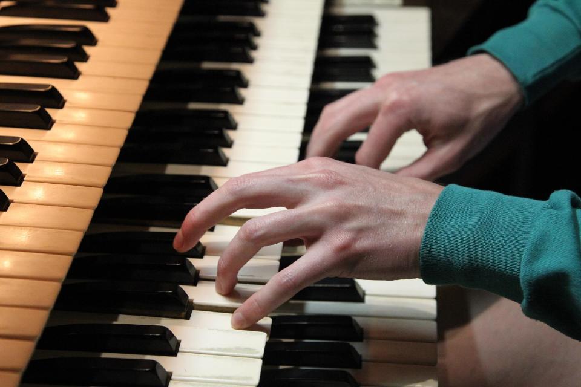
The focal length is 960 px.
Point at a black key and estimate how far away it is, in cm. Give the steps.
Pixel: (110, 339)
Opposite edges: (41, 337), (178, 341)
Span in the image = √((178 − 41)² + (341 − 337)²) = 137 px
True span ≈ 8.5 cm
Distance from the camera = focal length × true span / span in the image = 960 × 8.5 / 137 = 59.6 cm
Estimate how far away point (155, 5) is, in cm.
76.8
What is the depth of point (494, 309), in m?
0.728
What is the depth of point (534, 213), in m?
0.584
